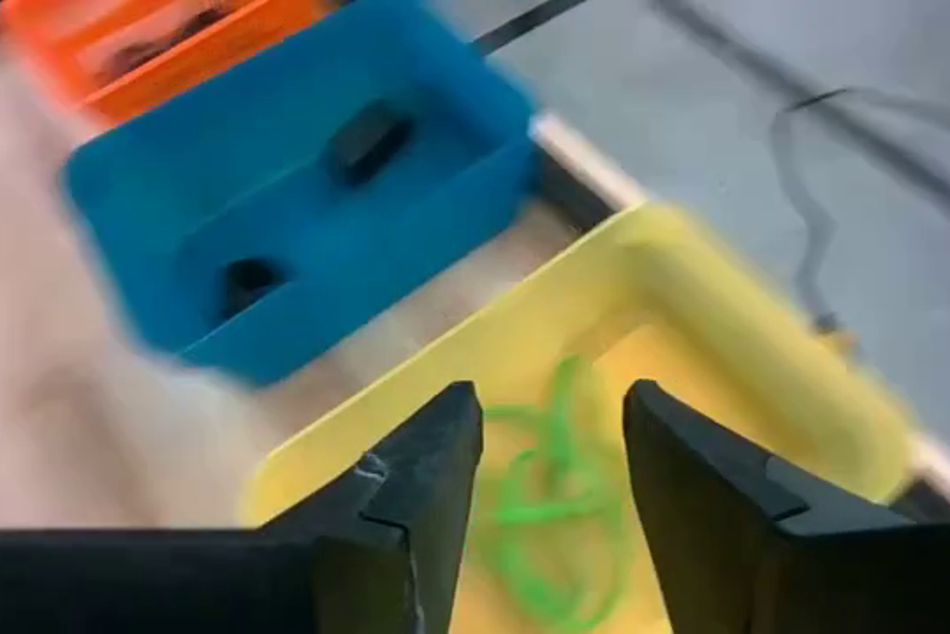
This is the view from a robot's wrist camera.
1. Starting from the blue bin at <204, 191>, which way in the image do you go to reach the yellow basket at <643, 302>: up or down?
down
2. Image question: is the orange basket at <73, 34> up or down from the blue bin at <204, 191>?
up
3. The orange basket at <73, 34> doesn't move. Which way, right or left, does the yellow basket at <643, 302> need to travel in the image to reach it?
left
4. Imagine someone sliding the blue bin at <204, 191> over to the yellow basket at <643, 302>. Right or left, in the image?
right
